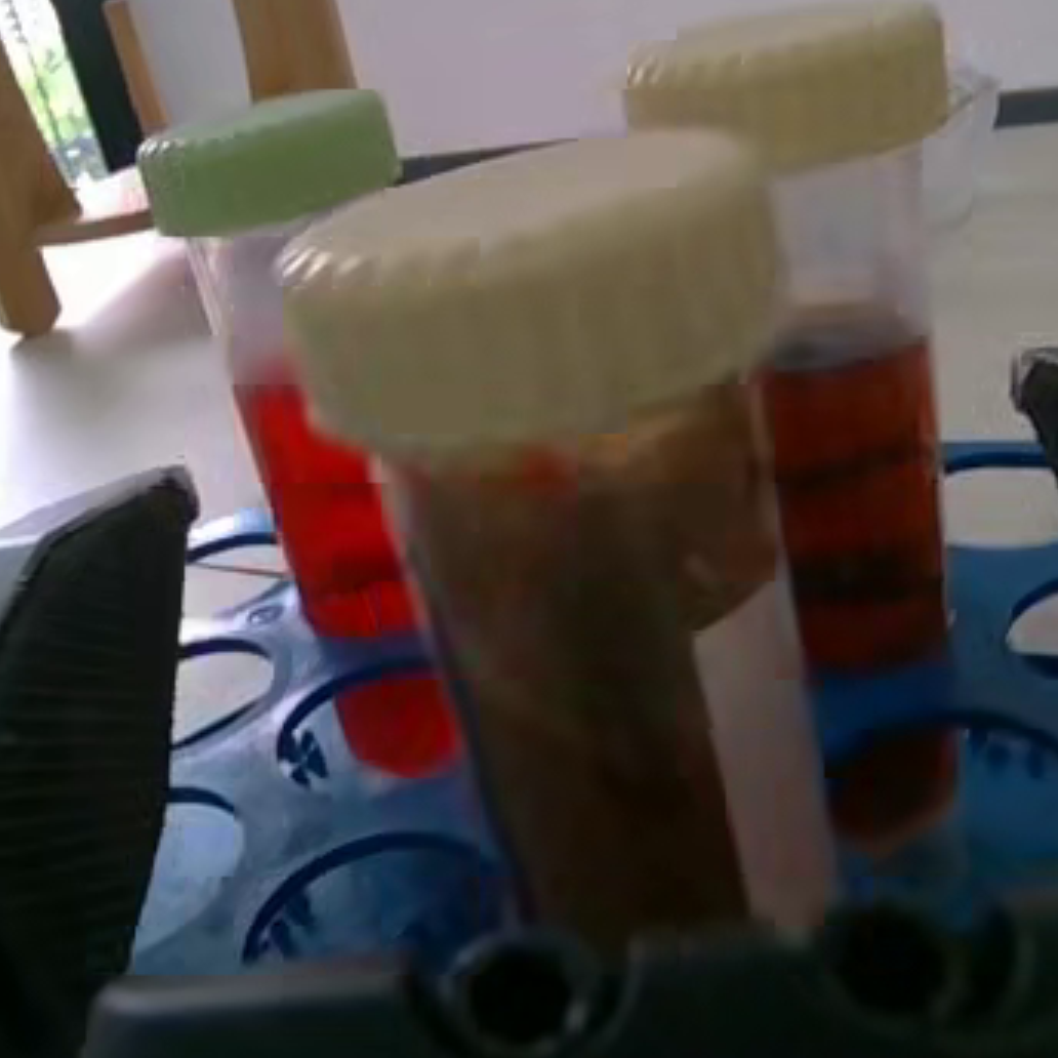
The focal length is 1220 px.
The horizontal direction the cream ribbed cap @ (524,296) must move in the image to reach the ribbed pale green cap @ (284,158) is left.
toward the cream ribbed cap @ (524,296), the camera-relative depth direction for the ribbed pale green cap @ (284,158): closer
